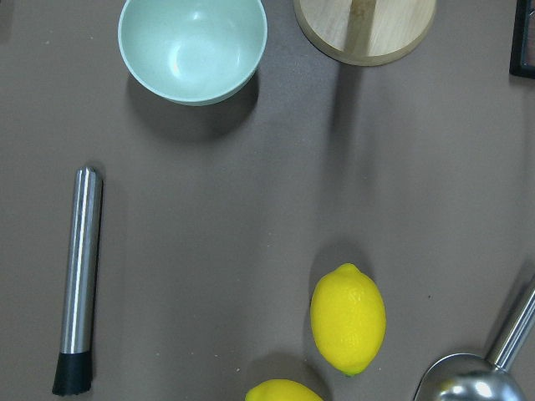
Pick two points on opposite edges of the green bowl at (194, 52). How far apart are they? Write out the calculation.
True size ≈ 12.6 cm
Opposite edges: (120, 52), (262, 52)
Apparent size = 262 - 120 = 142 px
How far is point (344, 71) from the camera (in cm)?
40.1
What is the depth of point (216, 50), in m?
0.397
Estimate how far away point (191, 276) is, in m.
0.375
